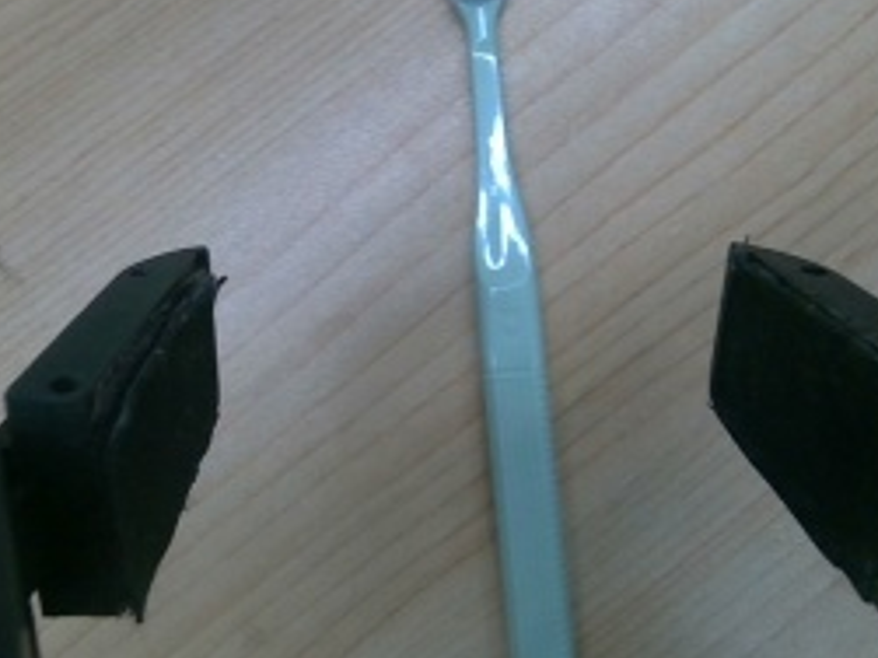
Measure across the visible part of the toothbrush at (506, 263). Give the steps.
Real span ≈ 1.2 cm
Endpoints: (472, 267), (531, 261)
Span in the image = √((531 - 472)² + (267 - 261)²) = 59 px
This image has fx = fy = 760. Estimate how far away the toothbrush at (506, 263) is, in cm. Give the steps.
Distance = focal length · real span / span in the image = 760 · 1.2 / 59 = 15.5 cm
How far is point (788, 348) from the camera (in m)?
0.085
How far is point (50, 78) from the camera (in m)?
0.170
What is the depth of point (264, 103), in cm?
16.5
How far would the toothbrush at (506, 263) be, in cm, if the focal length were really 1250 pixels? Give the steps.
Distance = focal length · real span / span in the image = 1250 · 1.2 / 59 = 25.4 cm
